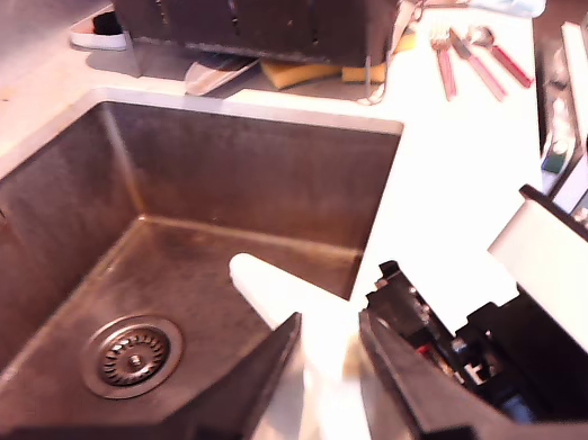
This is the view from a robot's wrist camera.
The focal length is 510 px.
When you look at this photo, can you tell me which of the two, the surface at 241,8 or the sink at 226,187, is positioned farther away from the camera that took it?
The sink at 226,187 is further away.
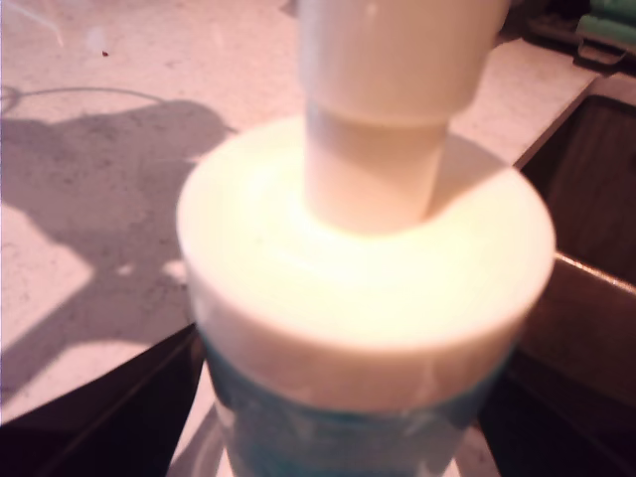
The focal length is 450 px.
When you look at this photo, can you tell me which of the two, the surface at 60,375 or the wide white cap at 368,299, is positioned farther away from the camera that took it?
The surface at 60,375 is further away.
